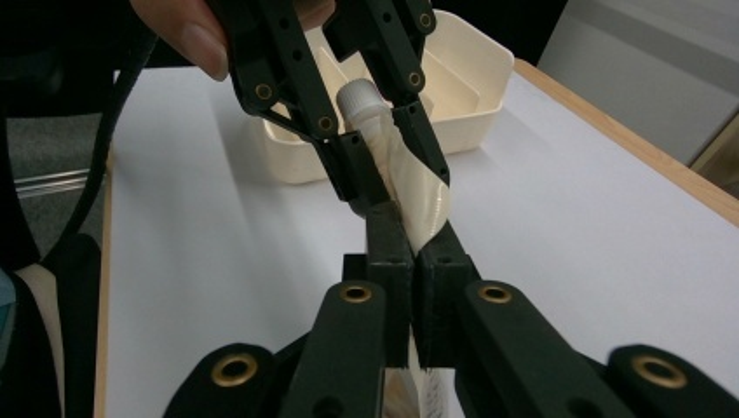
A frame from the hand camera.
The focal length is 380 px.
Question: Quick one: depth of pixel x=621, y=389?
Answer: About 2.1 inches

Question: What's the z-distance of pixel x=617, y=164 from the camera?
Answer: About 15.3 inches

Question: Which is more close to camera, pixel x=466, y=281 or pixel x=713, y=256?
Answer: Pixel x=466, y=281

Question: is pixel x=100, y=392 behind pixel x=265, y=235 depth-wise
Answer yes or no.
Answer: No

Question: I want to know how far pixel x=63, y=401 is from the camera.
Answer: About 10.1 inches

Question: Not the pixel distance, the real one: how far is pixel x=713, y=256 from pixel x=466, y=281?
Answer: About 13.6 inches

